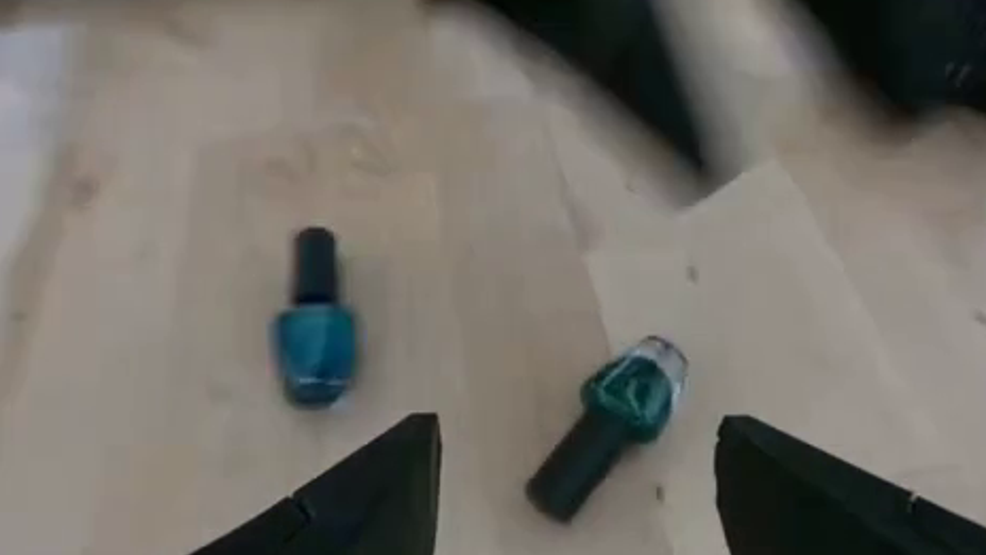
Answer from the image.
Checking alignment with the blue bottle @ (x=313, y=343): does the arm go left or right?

Left.

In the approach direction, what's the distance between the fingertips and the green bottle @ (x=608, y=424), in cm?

About 7.6 cm.

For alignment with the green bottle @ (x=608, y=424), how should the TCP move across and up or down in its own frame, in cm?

Right by 1.8 cm / down by 4.0 cm.

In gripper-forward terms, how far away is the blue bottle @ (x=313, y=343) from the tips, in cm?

About 9.3 cm.

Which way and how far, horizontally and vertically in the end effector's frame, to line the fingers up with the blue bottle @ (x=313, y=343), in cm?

Left by 6.9 cm / down by 2.3 cm.

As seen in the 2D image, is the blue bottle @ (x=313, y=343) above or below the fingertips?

Above.

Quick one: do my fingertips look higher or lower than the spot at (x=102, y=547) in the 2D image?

Higher.

